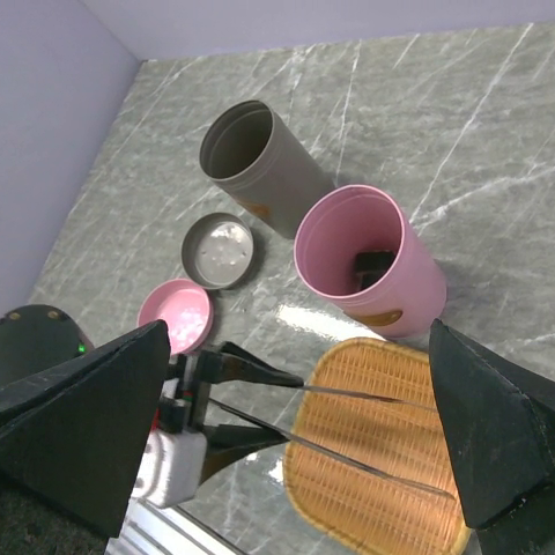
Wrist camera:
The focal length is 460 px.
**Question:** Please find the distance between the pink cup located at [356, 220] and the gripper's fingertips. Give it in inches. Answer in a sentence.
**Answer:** The gap between the jaw tips and the pink cup is about 12.6 inches.

